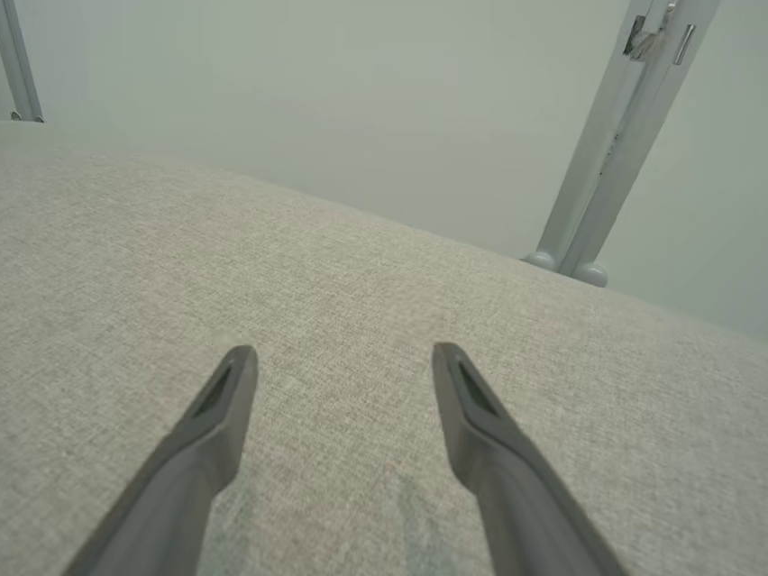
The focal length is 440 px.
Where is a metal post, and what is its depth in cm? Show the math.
Location: (617, 134)
Endpoints: (587, 116), (653, 143)
Size in pixels = √((653 − 587)² + (143 − 116)²) = 71 px
True size ≈ 6.5 cm
Distance from the camera = focal length × true size ÷ size in pixels = 440 × 6.5 ÷ 71 = 40.3 cm
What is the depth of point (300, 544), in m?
0.110
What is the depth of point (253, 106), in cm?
59.1
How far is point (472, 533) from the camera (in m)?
0.112
